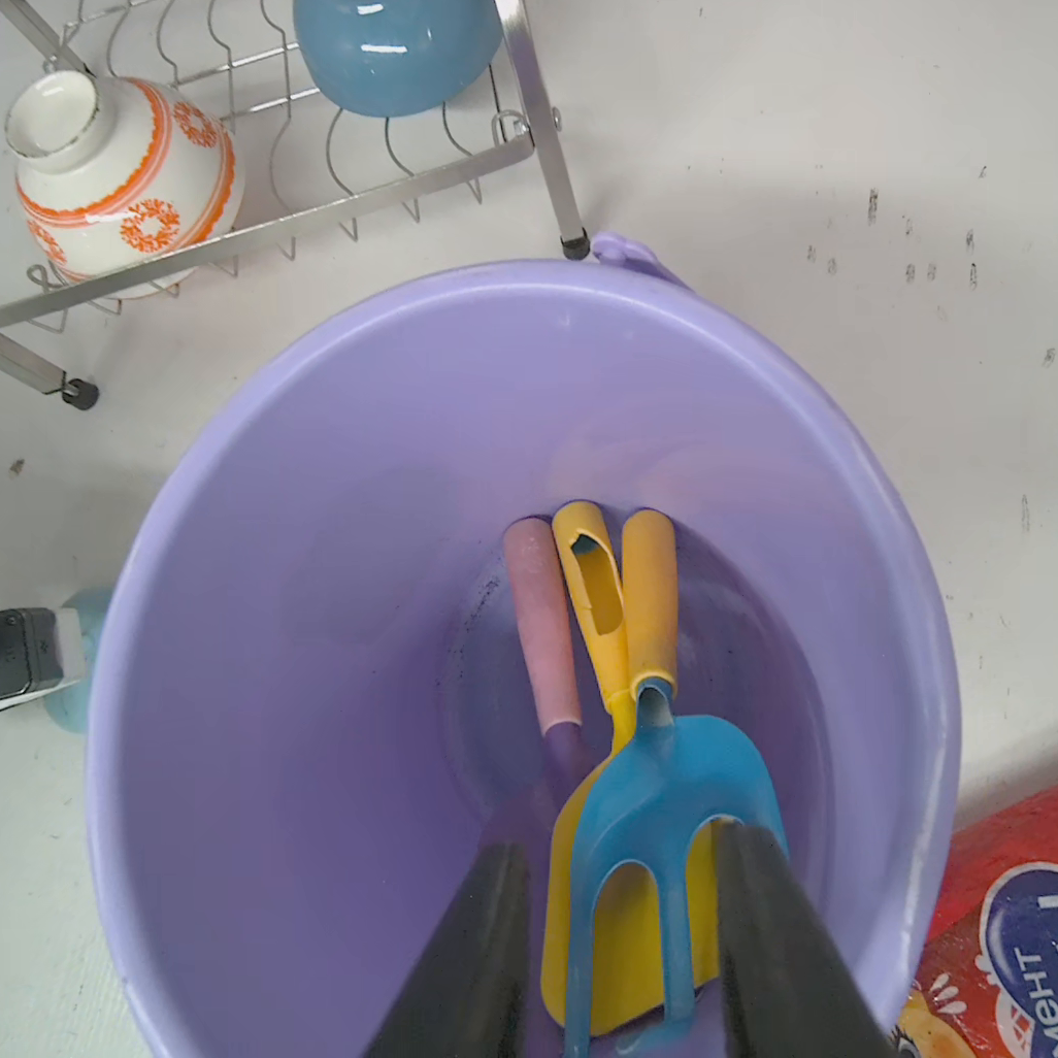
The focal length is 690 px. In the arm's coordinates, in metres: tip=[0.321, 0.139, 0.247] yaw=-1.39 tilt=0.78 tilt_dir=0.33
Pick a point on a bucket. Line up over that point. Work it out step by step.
Bucket: pixel (286, 623)
Going straight down, the gripper lands at: (653, 755)
Gap right in the picture: about -0.111 m
Gap up in the picture: about 0.042 m
Picture right, in the arm's axes = (cos(yaw), sin(yaw)) = (cos(-1.39), sin(-1.39)) = (0.180, -0.984)
Picture up, in the arm's axes = (-sin(yaw), cos(yaw)) = (0.984, 0.180)
Move = gap right * picture right + gap up * picture up = -0.111 * (0.180, -0.984) + 0.042 * (0.984, 0.180) = (0.021, 0.117) m
Target = tip + move = (0.321, 0.139) + (0.021, 0.117) = (0.342, 0.256) m
Length of the move = sqrt(0.021^2 + 0.117^2) = 0.119 m
Lined up before moving (within 0.02 m)? 0.119 >= 0.02, so no
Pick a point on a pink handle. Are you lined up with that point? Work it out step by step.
Pink handle: pixel (541, 623)
Going straight down, the gripper lands at: (653, 755)
Gap right in the picture: about -0.040 m
Gap up in the picture: about 0.048 m
Picture right, in the arm's axes = (cos(yaw), sin(yaw)) = (cos(-1.39), sin(-1.39)) = (0.180, -0.984)
Picture up, in the arm's axes = (-sin(yaw), cos(yaw)) = (0.984, 0.180)
Move = gap right * picture right + gap up * picture up = -0.040 * (0.180, -0.984) + 0.048 * (0.984, 0.180) = (0.040, 0.048) m
Target = tip + move = (0.321, 0.139) + (0.040, 0.048) = (0.361, 0.187) m
Length of the move = sqrt(0.040^2 + 0.048^2) = 0.062 m
Lined up (within 0.02 m)? 0.062 >= 0.02, so no
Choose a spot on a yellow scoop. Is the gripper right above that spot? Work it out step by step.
Yellow scoop: pixel (590, 571)
Going straight down, the gripper lands at: (653, 755)
Gap right in the picture: about -0.020 m
Gap up in the picture: about 0.067 m
Picture right, in the arm's axes = (cos(yaw), sin(yaw)) = (cos(-1.39), sin(-1.39)) = (0.180, -0.984)
Picture up, in the arm's axes = (-sin(yaw), cos(yaw)) = (0.984, 0.180)
Move = gap right * picture right + gap up * picture up = -0.020 * (0.180, -0.984) + 0.067 * (0.984, 0.180) = (0.062, 0.032) m
Target = tip + move = (0.321, 0.139) + (0.062, 0.032) = (0.383, 0.171) m
Length of the move = sqrt(0.062^2 + 0.032^2) = 0.070 m
Lined up (within 0.02 m)? 0.070 >= 0.02, so no
